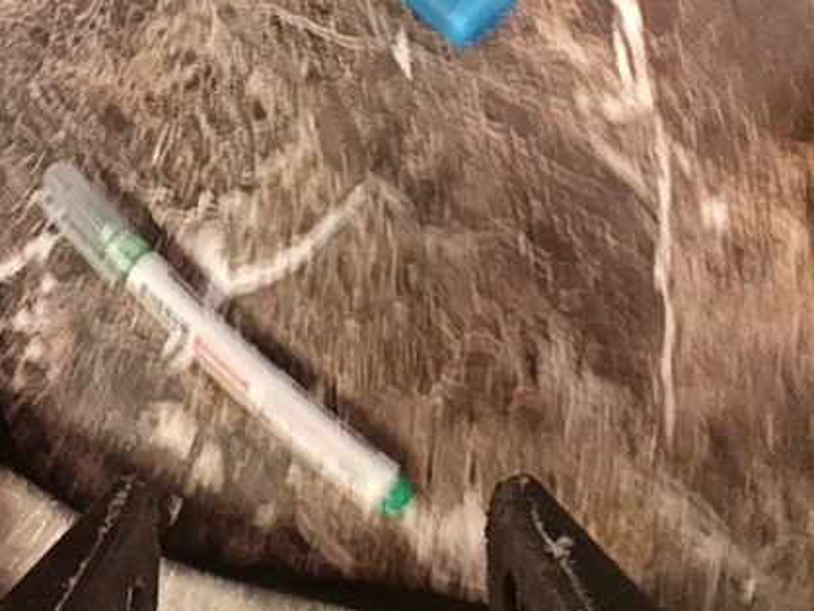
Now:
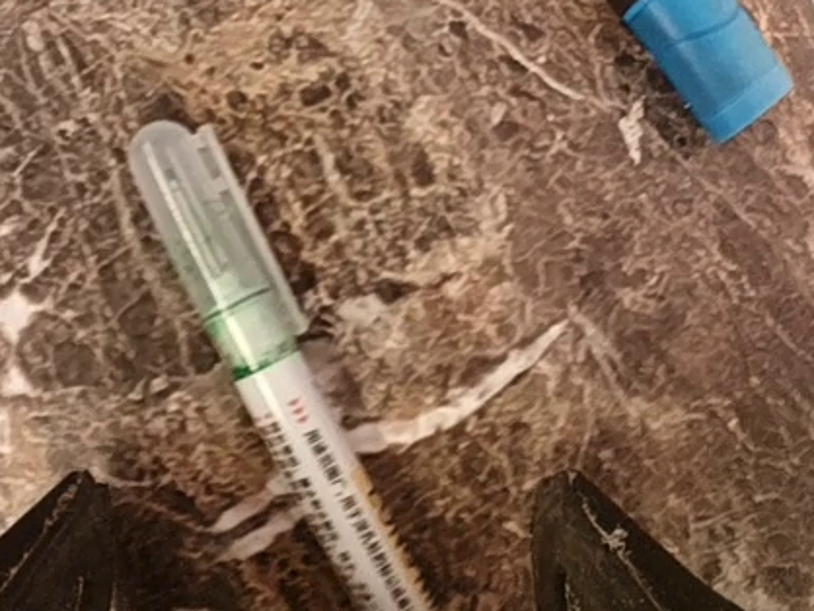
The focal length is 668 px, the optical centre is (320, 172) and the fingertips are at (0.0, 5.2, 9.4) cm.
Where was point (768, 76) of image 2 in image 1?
out of view
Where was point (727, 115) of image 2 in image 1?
[452, 21]
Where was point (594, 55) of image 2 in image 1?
[370, 10]
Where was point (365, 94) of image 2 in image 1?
[221, 74]
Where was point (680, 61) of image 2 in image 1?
out of view
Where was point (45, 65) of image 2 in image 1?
[43, 104]
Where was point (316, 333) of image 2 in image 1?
[209, 216]
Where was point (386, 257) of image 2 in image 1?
[243, 165]
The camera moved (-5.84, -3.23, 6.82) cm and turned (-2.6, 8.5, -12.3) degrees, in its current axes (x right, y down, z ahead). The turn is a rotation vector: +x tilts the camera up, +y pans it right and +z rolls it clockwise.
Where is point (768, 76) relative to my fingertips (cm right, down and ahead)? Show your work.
In image 1: out of view, so can't triangulate
Depth ≈ 10.9 cm
Right of the camera ≈ 8.7 cm
Down from the camera ≈ -1.9 cm
Offset = (right, down, depth) - fingertips = (8.7, -1.9, 10.9) - (0.0, 5.2, 9.4) = (8.7, -7.1, 1.5) cm
Between the fingers? no
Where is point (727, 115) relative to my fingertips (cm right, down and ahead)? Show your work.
In image 1: (452, 21)
Lens distortion: too large to triangulate
Depth ≈ 10.9 cm
Right of the camera ≈ 7.6 cm
Down from the camera ≈ -1.1 cm
Offset = (right, down, depth) - fingertips = (7.6, -1.1, 10.9) - (0.0, 5.2, 9.4) = (7.6, -6.3, 1.5) cm
Between the fingers? no
